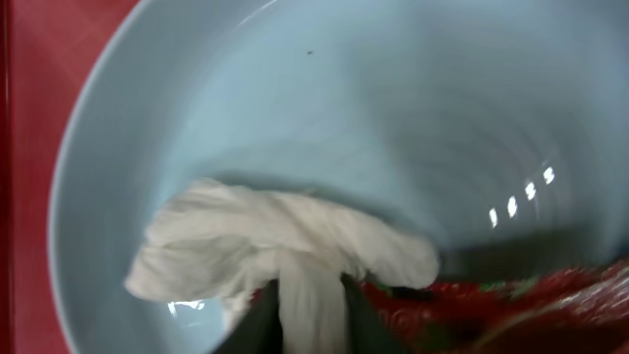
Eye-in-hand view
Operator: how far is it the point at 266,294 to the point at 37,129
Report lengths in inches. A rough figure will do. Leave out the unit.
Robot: 3
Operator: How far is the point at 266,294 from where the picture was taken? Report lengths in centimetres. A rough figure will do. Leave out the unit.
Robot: 8
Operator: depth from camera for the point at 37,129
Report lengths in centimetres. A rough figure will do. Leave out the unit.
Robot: 9
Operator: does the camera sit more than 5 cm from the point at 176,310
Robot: yes
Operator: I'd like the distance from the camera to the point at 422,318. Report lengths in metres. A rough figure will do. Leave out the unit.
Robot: 0.09
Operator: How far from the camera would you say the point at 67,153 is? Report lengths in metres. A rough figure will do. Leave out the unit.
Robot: 0.08
